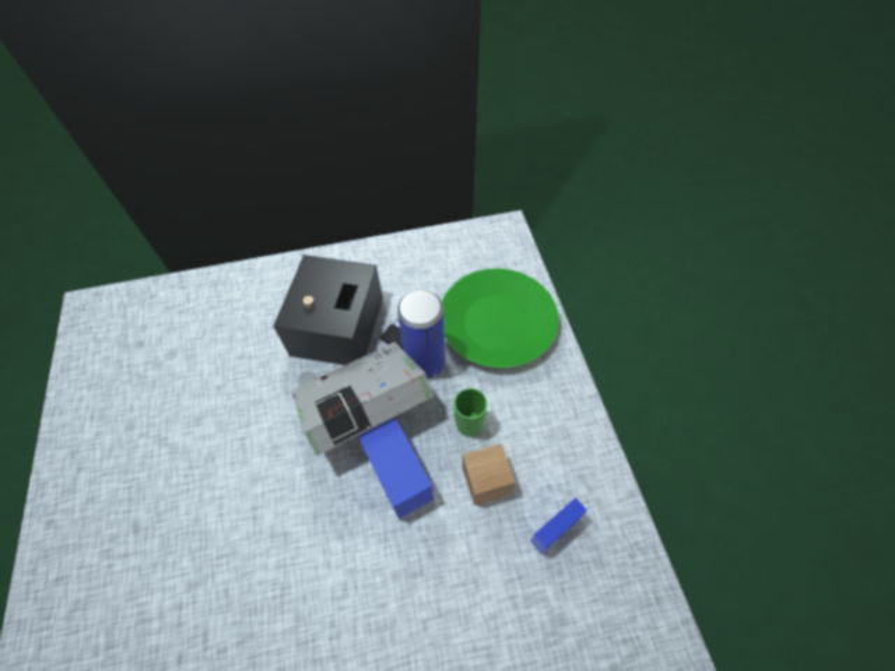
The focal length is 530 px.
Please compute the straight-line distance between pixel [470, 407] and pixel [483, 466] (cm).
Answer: 9.2 cm
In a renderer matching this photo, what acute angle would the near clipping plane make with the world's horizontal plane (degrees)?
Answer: 32 deg
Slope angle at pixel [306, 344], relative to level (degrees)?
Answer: 90 deg
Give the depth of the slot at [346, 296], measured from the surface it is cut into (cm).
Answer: 3.4 cm
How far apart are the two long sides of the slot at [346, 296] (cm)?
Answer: 2.1 cm
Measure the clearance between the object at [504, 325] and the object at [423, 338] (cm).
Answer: 0.9 cm
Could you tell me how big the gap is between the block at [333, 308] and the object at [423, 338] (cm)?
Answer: 5.6 cm
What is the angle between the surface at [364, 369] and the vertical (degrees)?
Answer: 54 deg
